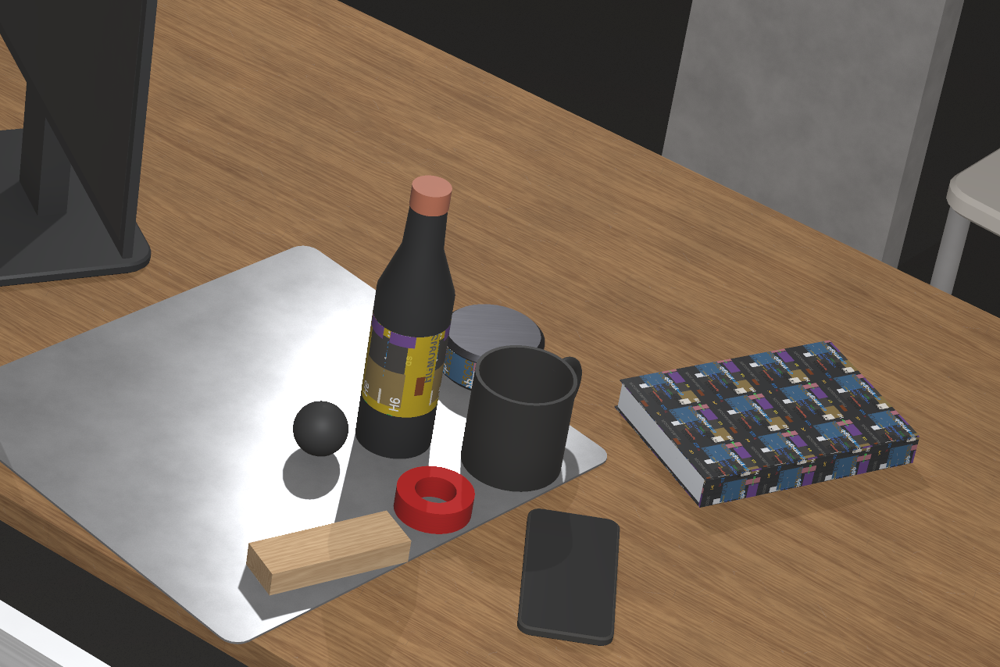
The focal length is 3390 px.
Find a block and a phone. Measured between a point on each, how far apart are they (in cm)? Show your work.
Block: pixel (327, 552), depth ≈ 247.5 cm
Phone: pixel (569, 577), depth ≈ 251.4 cm
Gap in the image plane ≈ 17.8 cm
Depth gap = 251.4 − 247.5 = 3.9 cm
Total distance = √(gap in the image plane² + depth gap²) = √(17.8² + 3.9²) = 18.2 cm
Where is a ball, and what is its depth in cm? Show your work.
Location: (320, 428)
Edge pixels: (293, 428), (348, 428)
Span in the image = 348 − 293 = 55 px
True span ≈ 4.2 cm
Depth = focal length × true span / span in the image = 3390 × 4.2 / 55 = 258.9 cm
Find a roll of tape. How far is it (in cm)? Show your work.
Location: (433, 511)
Edge pixels: (395, 493), (472, 506)
Span in the image = √((472 − 395)² + (506 − 493)²) = 78 px
True span ≈ 5.9 cm
Depth = focal length × true span / span in the image = 3390 × 5.9 / 78 = 256.4 cm
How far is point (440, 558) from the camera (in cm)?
252.4
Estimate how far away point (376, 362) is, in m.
2.576
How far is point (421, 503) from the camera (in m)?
2.541
